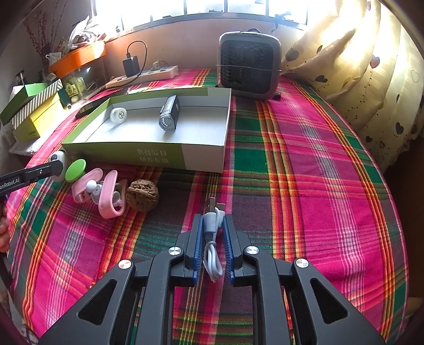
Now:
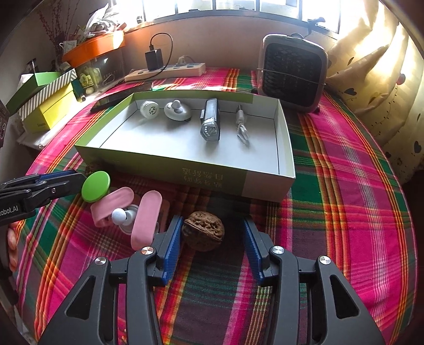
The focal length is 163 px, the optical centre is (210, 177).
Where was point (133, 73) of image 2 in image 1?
[113, 80]
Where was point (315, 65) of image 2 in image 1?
[267, 55]
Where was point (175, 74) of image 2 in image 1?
[149, 78]
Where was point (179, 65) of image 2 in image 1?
[153, 70]
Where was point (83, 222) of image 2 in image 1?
[67, 203]
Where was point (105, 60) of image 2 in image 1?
[88, 69]
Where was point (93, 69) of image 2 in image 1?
[77, 78]
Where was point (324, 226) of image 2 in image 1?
[268, 192]
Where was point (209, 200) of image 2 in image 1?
[160, 174]
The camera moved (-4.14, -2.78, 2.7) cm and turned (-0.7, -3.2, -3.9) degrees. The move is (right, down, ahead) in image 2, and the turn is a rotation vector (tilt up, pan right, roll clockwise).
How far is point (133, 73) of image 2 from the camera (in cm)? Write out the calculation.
In image 1: (113, 80)
Lens distortion: too large to triangulate
Depth by eye: about 41.3 cm
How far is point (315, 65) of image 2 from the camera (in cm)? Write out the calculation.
In image 1: (267, 55)
Lens distortion: too large to triangulate
Depth by eye: about 16.6 cm
